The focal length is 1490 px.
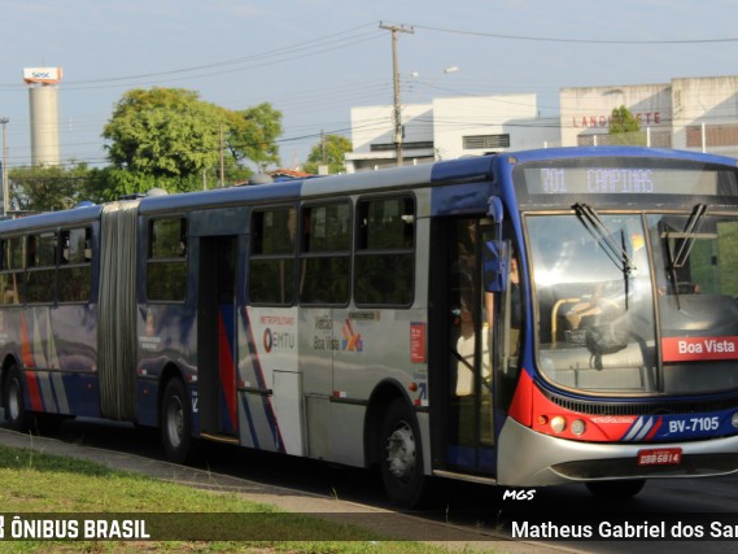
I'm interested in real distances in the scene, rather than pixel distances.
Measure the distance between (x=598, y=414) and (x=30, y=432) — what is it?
12833mm

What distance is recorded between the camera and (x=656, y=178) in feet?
39.6

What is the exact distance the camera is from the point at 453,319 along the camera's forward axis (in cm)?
1257

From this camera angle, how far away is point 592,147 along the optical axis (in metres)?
12.0

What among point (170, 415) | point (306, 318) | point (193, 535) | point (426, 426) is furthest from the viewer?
point (170, 415)

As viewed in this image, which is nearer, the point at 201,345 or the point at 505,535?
the point at 505,535

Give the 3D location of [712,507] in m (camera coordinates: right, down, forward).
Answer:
(2.95, 1.98, 12.82)

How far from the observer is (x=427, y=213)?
506 inches

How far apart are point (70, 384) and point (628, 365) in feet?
37.9

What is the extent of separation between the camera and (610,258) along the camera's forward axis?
11.6 metres

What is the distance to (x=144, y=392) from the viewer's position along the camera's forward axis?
18.8m

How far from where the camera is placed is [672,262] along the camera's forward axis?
11751 millimetres

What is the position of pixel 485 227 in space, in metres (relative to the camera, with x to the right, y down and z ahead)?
(0.95, -0.40, 12.18)

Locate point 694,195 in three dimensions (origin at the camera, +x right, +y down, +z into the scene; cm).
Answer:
(266, -67, 1220)

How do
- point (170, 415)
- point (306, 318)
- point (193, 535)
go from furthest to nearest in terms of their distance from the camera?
1. point (170, 415)
2. point (306, 318)
3. point (193, 535)

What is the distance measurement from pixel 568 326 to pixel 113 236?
32.3 ft

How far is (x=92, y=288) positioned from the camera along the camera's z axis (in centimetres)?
2042

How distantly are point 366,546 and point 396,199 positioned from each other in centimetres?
434

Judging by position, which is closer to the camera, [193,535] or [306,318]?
[193,535]

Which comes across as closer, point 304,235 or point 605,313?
point 605,313

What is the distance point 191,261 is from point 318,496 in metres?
4.30

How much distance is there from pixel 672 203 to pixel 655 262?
61 centimetres

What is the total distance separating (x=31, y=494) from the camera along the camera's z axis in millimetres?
13030
